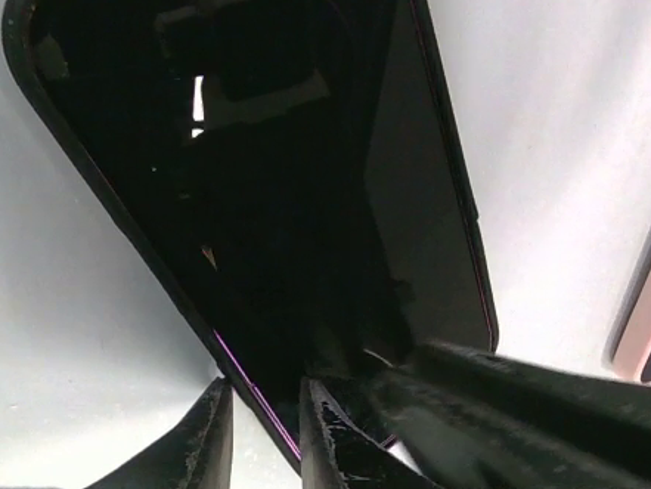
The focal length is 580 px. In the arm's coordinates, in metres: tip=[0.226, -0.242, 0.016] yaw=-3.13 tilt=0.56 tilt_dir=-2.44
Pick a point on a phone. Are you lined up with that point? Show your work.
Phone: at (257, 121)
Where the gripper would land: (257, 383)
Offset right in the image ≈ 0.002 m
Offset up in the image ≈ 0.067 m
Image right, in the arm's axes = (cos(yaw), sin(yaw)) = (cos(-3.13), sin(-3.13)) = (-1.000, -0.012)
Image up, in the arm's axes = (-sin(yaw), cos(yaw)) = (0.012, -1.000)
Move = offset right × image right + offset up × image up = 0.002 × (-1.000, -0.012) + 0.067 × (0.012, -1.000) = (-0.001, -0.067) m
Target = tip + move = (0.226, -0.242) + (-0.001, -0.067) = (0.225, -0.309) m
Distance to move = √((-0.001)² + (-0.067)²) = 0.067 m
Lined up (within 0.02 m)? 0.067 ≥ 0.02, so no
